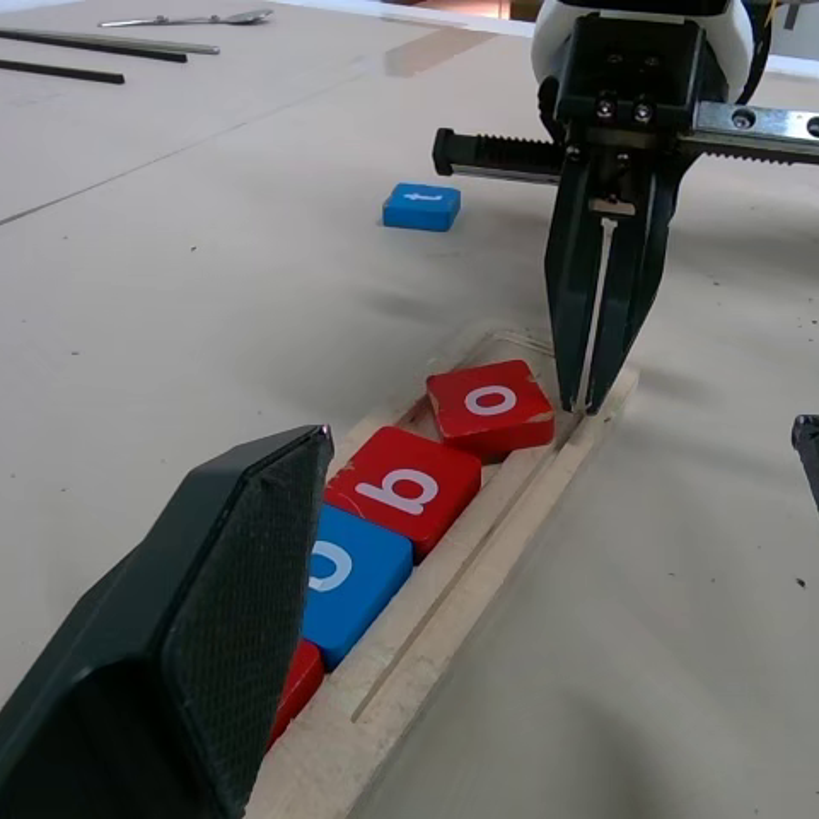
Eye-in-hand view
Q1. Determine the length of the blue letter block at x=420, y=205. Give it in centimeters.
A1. 3.2

